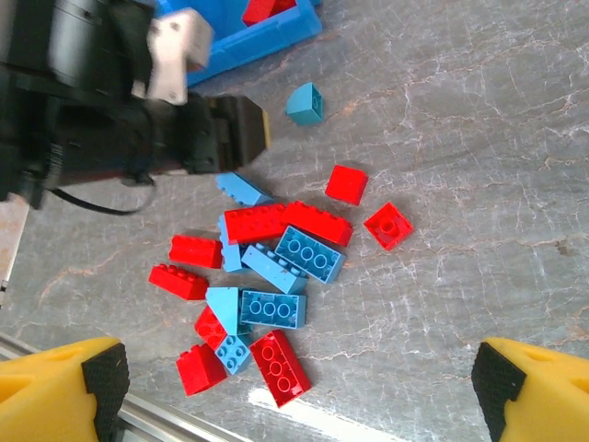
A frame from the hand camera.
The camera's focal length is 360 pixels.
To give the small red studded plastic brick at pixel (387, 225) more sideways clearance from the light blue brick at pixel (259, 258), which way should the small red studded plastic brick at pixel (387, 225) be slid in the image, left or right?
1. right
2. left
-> 1
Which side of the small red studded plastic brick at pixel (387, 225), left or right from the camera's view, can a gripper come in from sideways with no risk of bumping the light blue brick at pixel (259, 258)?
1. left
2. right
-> 2
